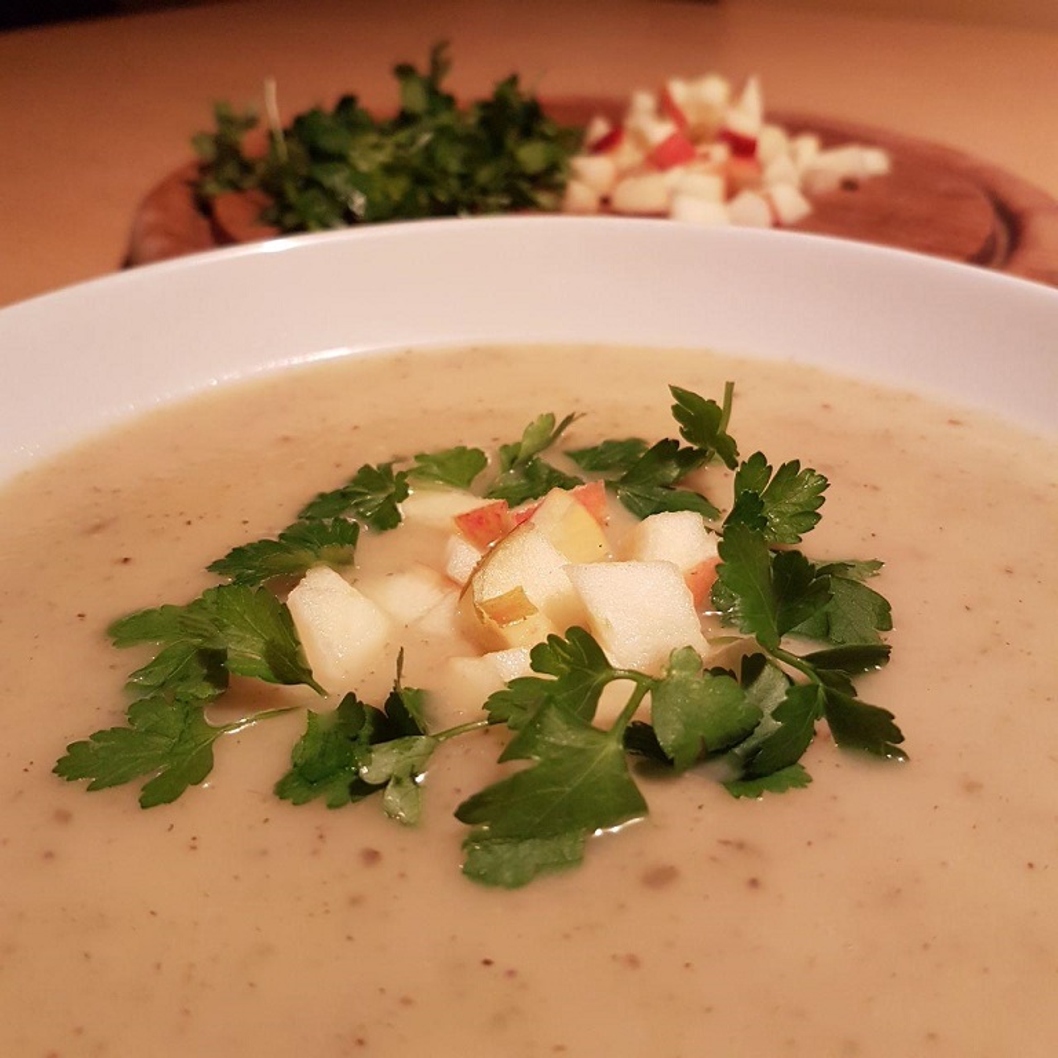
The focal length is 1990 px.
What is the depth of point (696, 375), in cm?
31.1
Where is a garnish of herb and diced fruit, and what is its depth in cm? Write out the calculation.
Location: (544, 626)
Edge pixels: (62, 756), (882, 598)
Apparent span = sqrt((882 - 62)**2 + (756 - 598)**2) = 835 px
True span ~ 9.8 cm
Distance from the camera = focal length * true span / apparent span = 1990 * 9.8 / 835 = 23.4 cm
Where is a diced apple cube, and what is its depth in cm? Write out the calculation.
Location: (638, 612)
Edge pixels: (569, 566), (703, 652)
Apparent span = sqrt((703 - 569)**2 + (652 - 566)**2) = 159 px
True span ~ 1.8 cm
Distance from the camera = focal length * true span / apparent span = 1990 * 1.8 / 159 = 22.5 cm
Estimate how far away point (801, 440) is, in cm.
29.2
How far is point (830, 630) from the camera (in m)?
0.244
